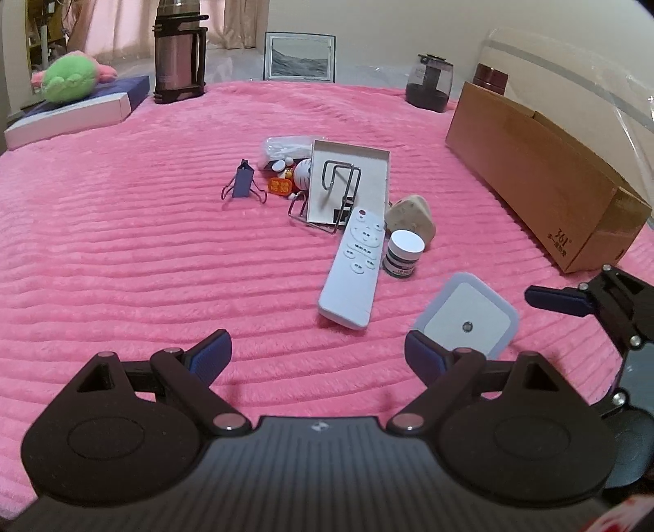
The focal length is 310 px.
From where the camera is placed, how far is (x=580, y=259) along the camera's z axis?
0.877 ft

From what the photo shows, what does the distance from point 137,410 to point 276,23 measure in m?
1.52

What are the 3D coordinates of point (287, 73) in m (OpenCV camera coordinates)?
(-0.092, -0.542, 0.772)

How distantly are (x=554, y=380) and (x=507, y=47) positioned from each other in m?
1.91

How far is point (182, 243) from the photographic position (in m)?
0.27

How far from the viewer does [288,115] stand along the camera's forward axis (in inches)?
21.06

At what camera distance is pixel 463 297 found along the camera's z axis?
19.7cm

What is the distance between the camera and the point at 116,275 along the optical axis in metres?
0.23

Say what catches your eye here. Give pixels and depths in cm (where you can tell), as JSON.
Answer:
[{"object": "plush toy", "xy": [69, 80]}, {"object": "blue binder clip", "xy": [243, 184], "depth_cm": 32.5}, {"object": "flask", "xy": [178, 53], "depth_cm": 53.4}, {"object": "remote", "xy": [355, 266], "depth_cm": 24.6}, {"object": "open cardboard box", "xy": [543, 184], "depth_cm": 30.2}]

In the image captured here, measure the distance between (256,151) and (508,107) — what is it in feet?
1.24

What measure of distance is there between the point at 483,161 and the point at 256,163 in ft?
1.13

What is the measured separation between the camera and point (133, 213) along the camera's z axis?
11.40 inches

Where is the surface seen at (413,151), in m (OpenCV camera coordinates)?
(0.158, -0.182, 0.474)

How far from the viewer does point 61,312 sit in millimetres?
186

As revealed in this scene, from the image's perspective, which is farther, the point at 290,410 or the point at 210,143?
the point at 210,143

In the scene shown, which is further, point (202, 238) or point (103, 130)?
point (103, 130)

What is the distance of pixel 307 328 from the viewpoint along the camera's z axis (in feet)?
0.71

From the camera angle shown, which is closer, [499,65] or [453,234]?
[453,234]
